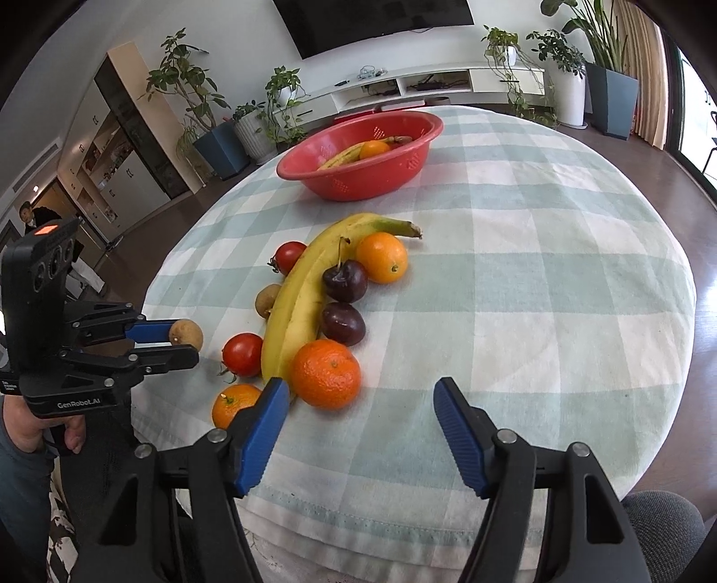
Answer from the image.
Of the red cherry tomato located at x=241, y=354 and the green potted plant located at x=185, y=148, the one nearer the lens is the red cherry tomato.
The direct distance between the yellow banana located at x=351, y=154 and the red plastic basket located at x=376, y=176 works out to 113 mm.
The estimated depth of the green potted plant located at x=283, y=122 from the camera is 1744 mm.
